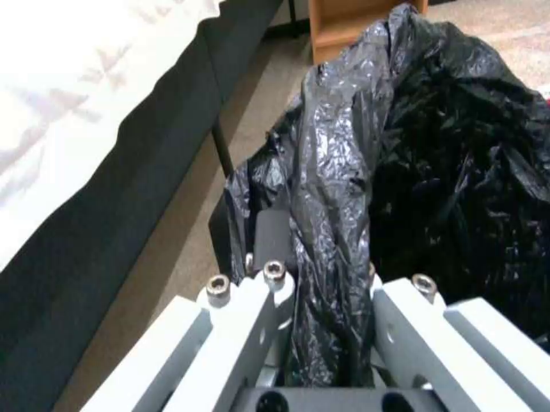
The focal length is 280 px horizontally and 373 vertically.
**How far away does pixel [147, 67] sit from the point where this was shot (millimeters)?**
303

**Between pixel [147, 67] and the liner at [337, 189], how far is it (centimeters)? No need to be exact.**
28

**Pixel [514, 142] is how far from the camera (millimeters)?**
169

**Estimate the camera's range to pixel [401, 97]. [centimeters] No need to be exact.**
15

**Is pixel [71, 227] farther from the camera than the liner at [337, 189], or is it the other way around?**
pixel [71, 227]

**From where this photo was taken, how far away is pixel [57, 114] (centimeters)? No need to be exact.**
20

